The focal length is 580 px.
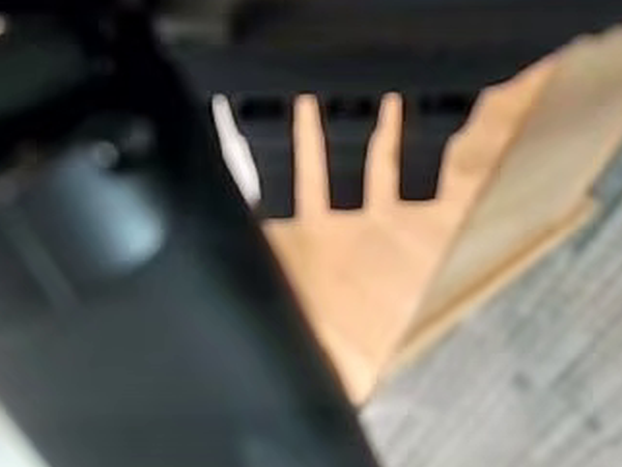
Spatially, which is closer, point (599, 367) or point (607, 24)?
point (607, 24)

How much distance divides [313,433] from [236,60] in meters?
0.05

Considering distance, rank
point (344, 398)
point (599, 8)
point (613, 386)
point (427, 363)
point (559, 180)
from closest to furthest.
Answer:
1. point (599, 8)
2. point (344, 398)
3. point (559, 180)
4. point (613, 386)
5. point (427, 363)

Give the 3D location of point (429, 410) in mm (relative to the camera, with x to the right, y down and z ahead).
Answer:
(213, 316, 1044)

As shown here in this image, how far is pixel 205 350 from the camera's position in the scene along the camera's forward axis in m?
0.07

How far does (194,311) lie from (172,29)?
0.03 metres

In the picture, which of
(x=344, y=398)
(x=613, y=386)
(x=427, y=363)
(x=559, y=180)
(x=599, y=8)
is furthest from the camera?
(x=427, y=363)

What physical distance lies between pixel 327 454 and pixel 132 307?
3.7 centimetres

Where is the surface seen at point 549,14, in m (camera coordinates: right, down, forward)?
(0.025, -0.023, 0.060)

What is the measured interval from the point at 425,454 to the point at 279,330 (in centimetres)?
110.4

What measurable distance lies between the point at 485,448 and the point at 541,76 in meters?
0.83

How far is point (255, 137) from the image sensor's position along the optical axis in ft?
0.45

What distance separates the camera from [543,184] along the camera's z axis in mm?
433

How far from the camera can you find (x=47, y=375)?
0.222ft

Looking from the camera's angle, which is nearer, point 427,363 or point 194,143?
point 194,143

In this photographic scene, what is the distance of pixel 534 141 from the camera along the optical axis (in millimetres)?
351

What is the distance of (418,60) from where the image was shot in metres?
0.07

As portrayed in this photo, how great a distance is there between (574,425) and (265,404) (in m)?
0.90

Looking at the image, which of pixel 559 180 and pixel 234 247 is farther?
pixel 559 180

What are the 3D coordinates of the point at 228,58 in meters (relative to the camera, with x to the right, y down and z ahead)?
(-0.011, -0.023, 0.076)

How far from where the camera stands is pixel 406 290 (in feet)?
1.23

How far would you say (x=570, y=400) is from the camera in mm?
837

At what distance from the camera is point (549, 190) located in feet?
1.49
